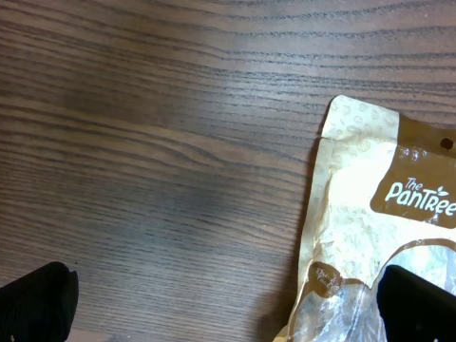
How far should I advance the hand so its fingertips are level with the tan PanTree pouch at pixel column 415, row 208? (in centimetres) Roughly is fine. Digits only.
10
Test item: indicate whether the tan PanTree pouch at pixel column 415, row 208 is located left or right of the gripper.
right
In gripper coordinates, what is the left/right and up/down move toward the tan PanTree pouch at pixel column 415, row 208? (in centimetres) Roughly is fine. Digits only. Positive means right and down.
(13, 4)
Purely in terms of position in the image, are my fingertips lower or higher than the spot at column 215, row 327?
higher
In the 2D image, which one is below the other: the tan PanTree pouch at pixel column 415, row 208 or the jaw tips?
the jaw tips
